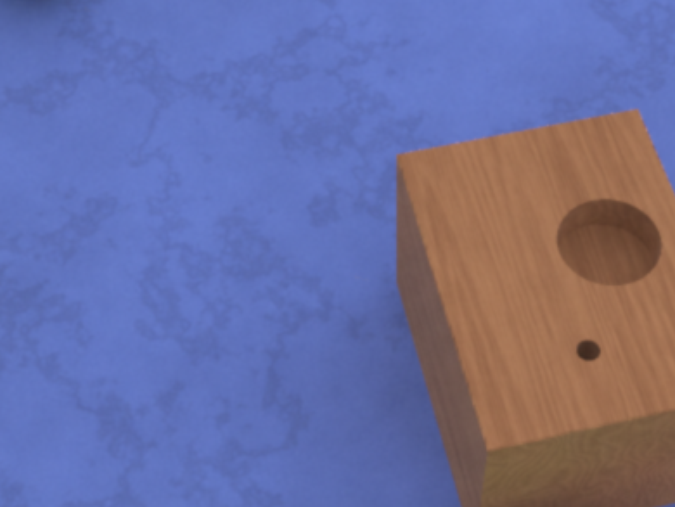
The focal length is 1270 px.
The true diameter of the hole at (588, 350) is 0.6 cm.
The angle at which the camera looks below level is 55 degrees.
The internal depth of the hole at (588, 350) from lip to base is 0.9 cm.
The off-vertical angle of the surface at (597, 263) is 90 degrees.
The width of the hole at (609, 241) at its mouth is 2.9 cm.
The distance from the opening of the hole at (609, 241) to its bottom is 1.2 cm.
